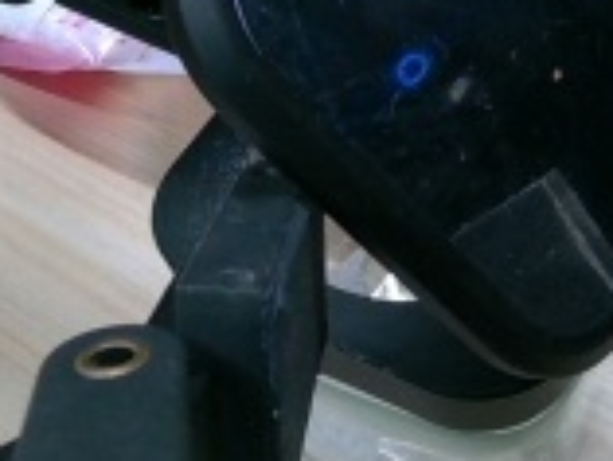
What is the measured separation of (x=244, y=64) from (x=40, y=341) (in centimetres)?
16.1

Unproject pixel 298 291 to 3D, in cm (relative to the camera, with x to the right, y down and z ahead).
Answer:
(0.0, 0.5, 8.0)

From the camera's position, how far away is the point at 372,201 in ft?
0.305

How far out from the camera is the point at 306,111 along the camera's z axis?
0.297ft

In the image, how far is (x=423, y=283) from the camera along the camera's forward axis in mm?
104

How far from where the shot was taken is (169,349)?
7.2cm

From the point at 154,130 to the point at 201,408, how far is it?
200mm

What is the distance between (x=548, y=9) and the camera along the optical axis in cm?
12.4

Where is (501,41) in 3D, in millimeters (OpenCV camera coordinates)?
(29, -28, 121)

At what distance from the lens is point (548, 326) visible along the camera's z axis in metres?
0.121

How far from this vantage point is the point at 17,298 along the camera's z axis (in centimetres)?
23.9

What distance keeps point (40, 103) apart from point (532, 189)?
0.649 feet

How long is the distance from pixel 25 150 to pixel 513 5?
0.187 meters

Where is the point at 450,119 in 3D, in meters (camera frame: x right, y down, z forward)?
(0.021, -0.016, 0.118)

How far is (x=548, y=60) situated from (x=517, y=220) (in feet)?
0.083

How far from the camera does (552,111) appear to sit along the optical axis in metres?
0.124

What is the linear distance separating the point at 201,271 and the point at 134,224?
0.175m

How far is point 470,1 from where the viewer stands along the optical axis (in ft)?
0.392

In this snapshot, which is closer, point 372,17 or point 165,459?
point 165,459
